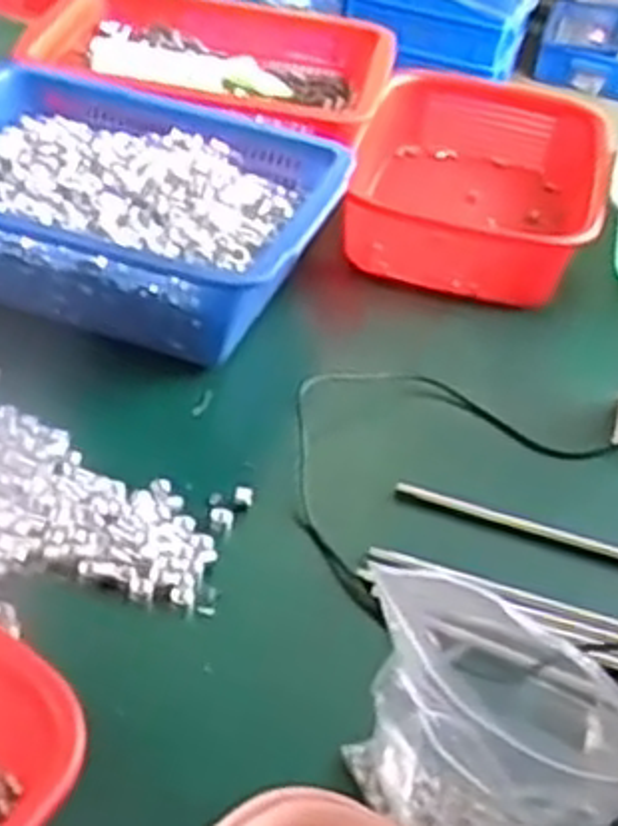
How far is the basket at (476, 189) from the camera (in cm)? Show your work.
Edges: (354, 164), (606, 215)
Actual span ≈ 23.0 cm
Span in the image = √((606 - 354)² + (215 - 164)²) = 257 px
Focal length ≈ 1180 px
Distance = focal length · actual span / span in the image = 1180 · 23.0 / 257 = 105.6 cm
